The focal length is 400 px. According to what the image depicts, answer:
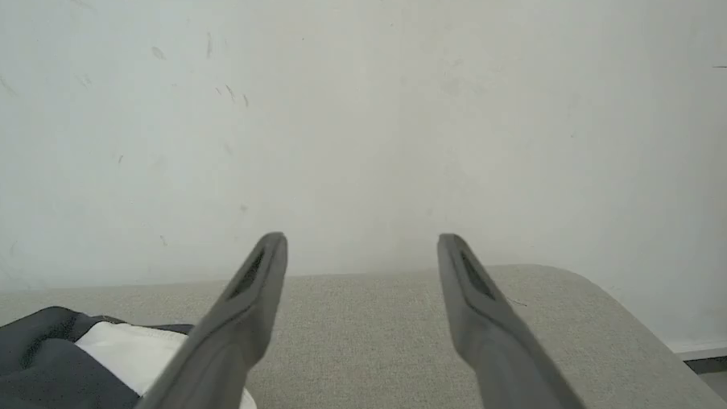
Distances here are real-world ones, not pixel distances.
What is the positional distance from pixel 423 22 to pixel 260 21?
194 millimetres

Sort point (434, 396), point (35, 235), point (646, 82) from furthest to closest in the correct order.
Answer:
1. point (35, 235)
2. point (646, 82)
3. point (434, 396)

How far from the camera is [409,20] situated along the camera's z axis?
47.1 cm

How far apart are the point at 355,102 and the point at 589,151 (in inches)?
13.16

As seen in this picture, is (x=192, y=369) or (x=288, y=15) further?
(x=288, y=15)

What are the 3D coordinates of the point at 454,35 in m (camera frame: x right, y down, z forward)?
(0.110, -0.207, 0.480)

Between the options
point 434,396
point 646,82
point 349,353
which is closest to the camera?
point 434,396

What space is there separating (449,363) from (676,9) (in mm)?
514

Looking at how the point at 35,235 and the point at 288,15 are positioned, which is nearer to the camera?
the point at 288,15

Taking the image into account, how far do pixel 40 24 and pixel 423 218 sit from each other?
54.0 centimetres

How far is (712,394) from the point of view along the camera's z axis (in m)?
0.31

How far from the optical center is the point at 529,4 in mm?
469

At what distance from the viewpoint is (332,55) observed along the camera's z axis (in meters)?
0.48

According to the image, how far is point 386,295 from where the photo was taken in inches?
17.21

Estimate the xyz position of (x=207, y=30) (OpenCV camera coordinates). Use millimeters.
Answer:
(-186, -206, 465)

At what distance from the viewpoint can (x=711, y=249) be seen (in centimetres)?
63.1

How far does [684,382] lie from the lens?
0.33 metres

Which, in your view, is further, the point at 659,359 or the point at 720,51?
the point at 720,51

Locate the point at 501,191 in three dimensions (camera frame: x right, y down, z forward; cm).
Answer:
(19.8, -1.8, 57.2)

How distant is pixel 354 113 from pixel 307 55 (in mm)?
92

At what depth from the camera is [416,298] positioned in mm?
429

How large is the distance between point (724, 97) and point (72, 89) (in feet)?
2.83

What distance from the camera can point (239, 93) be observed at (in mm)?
497
